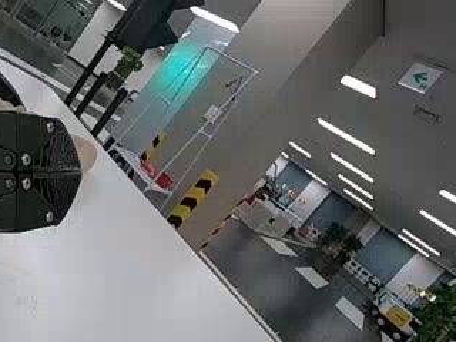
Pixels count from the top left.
Width across the white label at column 422, row 76, please. [metres]
0.23 m
